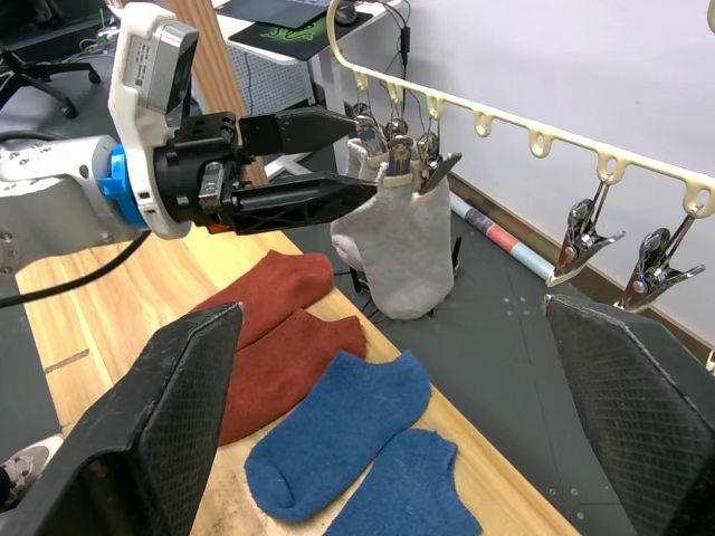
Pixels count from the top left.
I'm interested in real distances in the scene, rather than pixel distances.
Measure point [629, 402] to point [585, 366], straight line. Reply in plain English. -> Taking depth into account, point [629, 402] and point [585, 366] are 0.014 m apart.
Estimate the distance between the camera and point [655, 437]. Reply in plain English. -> The range from the camera to point [655, 437] is 0.066 m.
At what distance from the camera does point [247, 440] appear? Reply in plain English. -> The camera sees point [247, 440] at a depth of 0.374 m.
